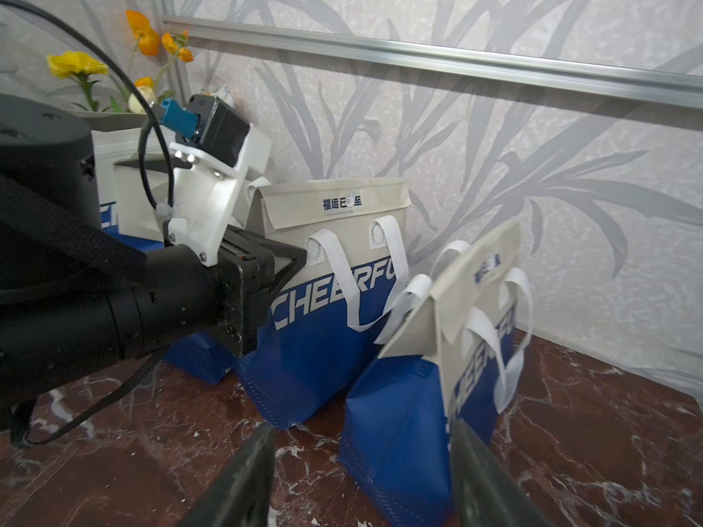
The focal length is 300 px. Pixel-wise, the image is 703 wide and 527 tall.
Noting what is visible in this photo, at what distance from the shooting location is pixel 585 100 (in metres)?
0.410

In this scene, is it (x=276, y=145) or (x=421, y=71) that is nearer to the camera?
(x=421, y=71)

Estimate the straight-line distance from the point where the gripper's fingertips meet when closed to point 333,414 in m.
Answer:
0.335

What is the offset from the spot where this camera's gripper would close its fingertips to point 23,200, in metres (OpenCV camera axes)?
(-0.118, -0.072, 0.012)

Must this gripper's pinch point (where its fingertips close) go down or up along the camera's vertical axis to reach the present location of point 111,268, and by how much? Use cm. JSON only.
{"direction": "up", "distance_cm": 4.9}

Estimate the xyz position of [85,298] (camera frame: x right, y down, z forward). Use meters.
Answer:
(-0.131, 0.016, 0.150)

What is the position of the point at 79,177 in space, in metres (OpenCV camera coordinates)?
(-0.109, -0.032, 0.123)

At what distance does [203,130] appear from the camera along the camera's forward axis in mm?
174

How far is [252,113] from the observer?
26.89 inches

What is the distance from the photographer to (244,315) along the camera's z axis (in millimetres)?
190

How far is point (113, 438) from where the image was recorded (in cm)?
35.8

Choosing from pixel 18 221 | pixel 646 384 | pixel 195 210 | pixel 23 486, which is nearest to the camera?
pixel 18 221

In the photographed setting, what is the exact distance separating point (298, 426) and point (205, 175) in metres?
0.314

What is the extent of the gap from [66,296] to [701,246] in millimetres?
702

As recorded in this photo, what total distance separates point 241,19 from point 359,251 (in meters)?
0.559

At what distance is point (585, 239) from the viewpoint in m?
0.482

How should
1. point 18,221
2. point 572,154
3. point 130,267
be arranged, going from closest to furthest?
point 18,221 → point 130,267 → point 572,154

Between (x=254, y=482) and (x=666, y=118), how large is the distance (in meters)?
0.584

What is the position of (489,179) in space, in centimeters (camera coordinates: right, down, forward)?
(24.3, -13.7, 51.3)

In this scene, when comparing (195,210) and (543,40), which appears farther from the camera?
(543,40)

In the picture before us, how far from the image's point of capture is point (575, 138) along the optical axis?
1.418 ft

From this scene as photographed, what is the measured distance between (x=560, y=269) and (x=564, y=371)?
0.538ft

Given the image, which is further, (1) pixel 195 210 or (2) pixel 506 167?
(2) pixel 506 167

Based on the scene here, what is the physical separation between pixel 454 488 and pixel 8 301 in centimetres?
17.2

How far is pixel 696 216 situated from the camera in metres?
0.405

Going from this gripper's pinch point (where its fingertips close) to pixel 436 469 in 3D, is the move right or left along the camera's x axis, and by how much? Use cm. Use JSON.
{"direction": "right", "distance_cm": 6.5}

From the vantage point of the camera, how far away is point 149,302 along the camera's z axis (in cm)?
16.8
